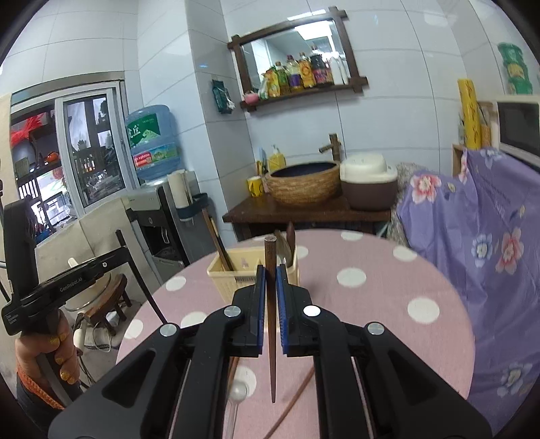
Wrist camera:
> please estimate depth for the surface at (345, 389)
4.1 cm
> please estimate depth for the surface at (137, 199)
93.2 cm
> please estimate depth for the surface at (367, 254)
51.2 cm
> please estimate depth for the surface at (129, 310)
60.6 cm
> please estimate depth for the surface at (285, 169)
113.1 cm
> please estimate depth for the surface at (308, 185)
84.4 cm
